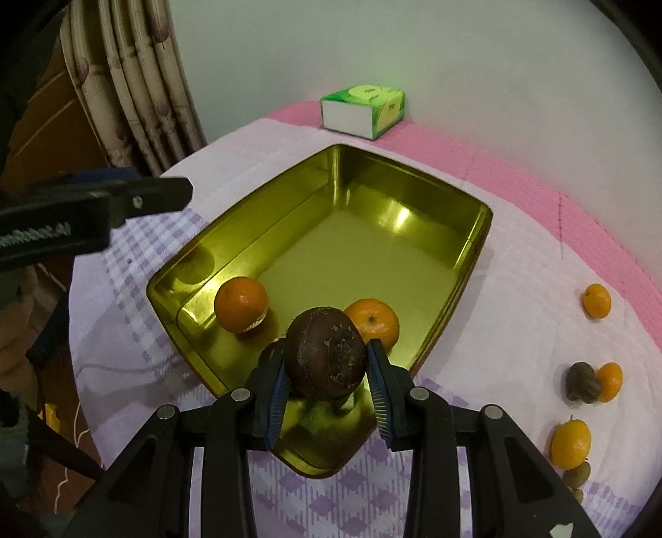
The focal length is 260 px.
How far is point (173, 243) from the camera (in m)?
0.241
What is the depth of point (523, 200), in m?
0.261
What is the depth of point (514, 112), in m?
0.252
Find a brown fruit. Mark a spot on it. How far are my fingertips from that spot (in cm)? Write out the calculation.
Where the fingertips would meet: pixel (331, 351), depth ≈ 12.9 cm
Brown fruit: pixel (326, 357), depth ≈ 10.0 cm
Forward = object depth − fingertip depth = 10.0 − 12.9 = -2.9 cm
Right of the fingertips ≈ -0.2 cm
Down from the fingertips ≈ -0.6 cm
Straight-line distance = √(forward² + right² + down²) = √((-2.9)² + (-0.2)² + (-0.6)²) = 3.0 cm
